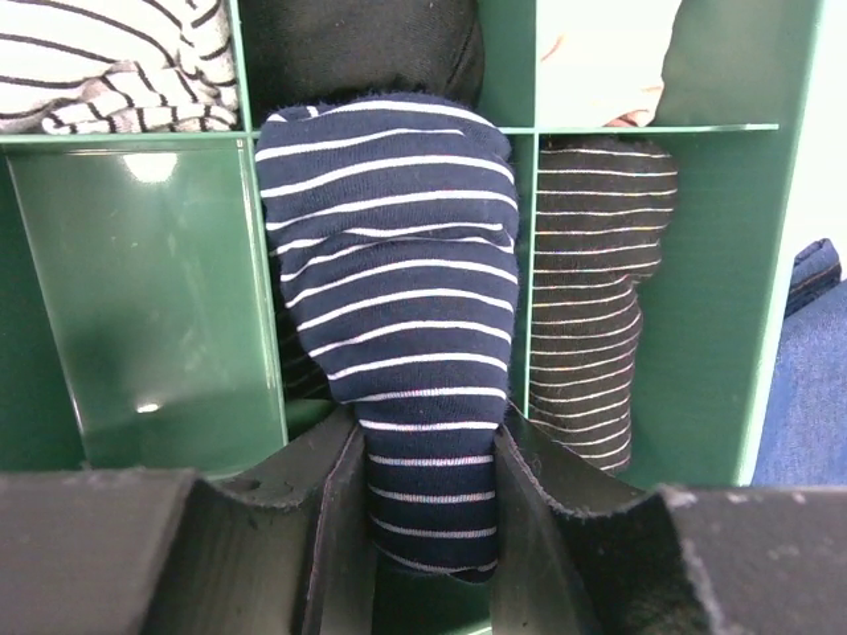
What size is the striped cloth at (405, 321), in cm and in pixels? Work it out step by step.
Actual span ≈ 9.3 cm
Opposite edges: (375, 97), (440, 572)
Span in the image = √((440 - 375)² + (572 - 97)²) = 479 px
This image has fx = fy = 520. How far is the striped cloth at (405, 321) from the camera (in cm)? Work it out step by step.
Depth = focal length × actual span / span in the image = 520 × 9.3 / 479 = 10.1 cm
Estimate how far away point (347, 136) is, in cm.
9.6
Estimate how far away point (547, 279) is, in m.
0.13
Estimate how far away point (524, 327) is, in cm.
12.6
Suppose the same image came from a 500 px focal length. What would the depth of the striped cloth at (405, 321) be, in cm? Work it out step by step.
Depth = focal length × actual span / span in the image = 500 × 9.3 / 479 = 9.7 cm
